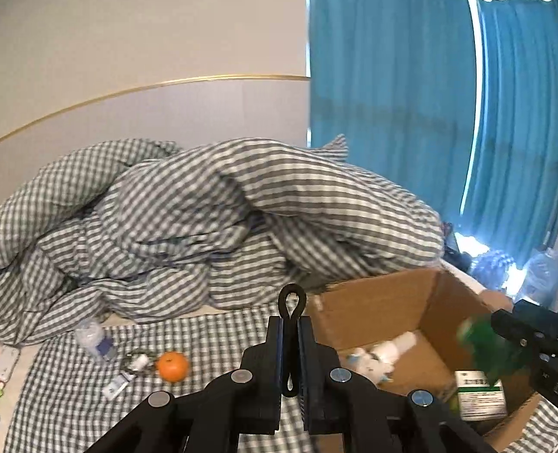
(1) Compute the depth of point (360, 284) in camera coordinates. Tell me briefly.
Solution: From the viewpoint of this photo, point (360, 284) is 378 millimetres away.
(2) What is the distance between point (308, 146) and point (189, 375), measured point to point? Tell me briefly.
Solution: The real-world distance between point (308, 146) and point (189, 375) is approximately 1291 millimetres.
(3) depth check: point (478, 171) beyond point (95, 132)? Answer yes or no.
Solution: yes
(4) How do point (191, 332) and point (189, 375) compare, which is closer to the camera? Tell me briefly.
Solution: Measured from the camera, the closer of point (191, 332) and point (189, 375) is point (189, 375).
